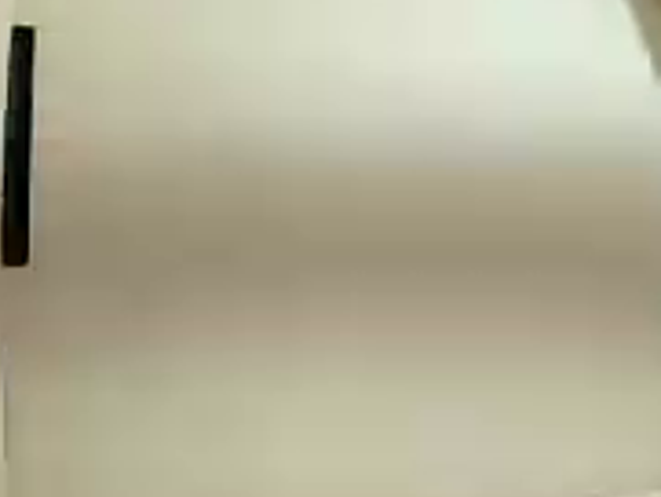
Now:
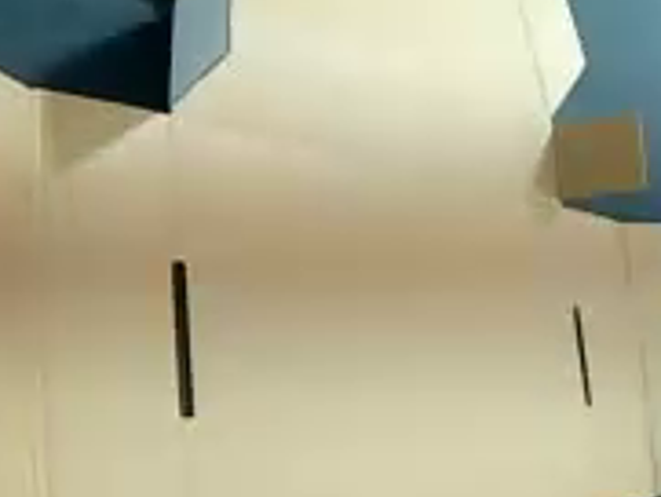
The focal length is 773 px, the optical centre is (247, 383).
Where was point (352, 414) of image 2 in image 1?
[349, 273]
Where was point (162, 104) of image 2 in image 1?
out of view
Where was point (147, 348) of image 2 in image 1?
out of view
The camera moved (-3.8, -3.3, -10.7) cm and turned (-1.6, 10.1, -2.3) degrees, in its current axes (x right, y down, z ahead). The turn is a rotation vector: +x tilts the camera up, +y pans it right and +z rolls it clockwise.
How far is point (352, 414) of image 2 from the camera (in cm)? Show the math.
In image 1: (349, 273)
Lens distortion: small
Without the rotation = (349, 273) rotated by (1.6, -10.1, 2.3) degrees = (217, 253)
Parallax in y = 253 - 414 = -161 px
Pixels from centre = 253 - 383 = -130 px
Depth = (focal length * move down - pixels from centre * move ahead) / parallax = (773 * (-3.3) - (-130) * (-10.7)) / (-161) = (-2550.9 - 1391) / (-161) = -3941.9 / (-161) = 24.5 cm
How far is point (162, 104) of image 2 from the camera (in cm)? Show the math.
In image 1: out of view, so can't triangulate
Depth ~ 22.1 cm
